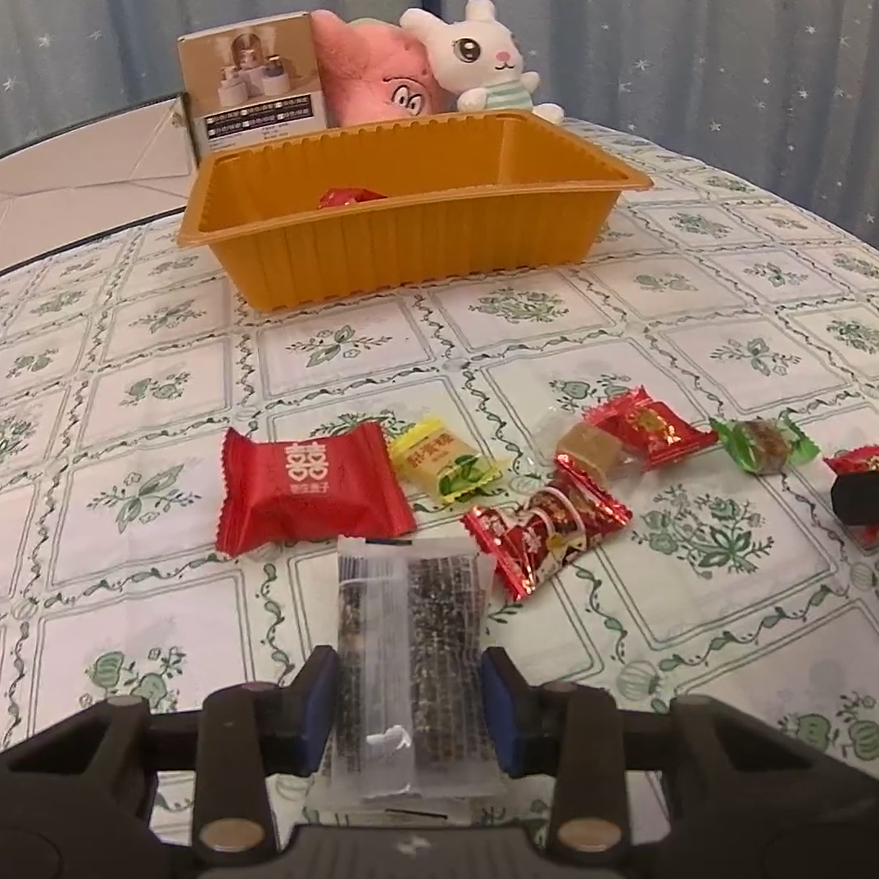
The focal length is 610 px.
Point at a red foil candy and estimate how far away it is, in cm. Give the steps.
Pixel: (317, 487)
Opposite edges: (225, 493), (393, 472)
Span in pixels = sqrt((393 - 225)**2 + (493 - 472)**2) = 169 px
Real span ~ 6.0 cm
Depth = focal length * real span / span in pixels = 610 * 6.0 / 169 = 21.7 cm
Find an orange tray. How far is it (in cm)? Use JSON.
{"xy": [486, 192], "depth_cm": 28.4}
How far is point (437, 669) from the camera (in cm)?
14.6
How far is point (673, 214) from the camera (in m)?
0.412
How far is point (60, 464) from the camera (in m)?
0.261
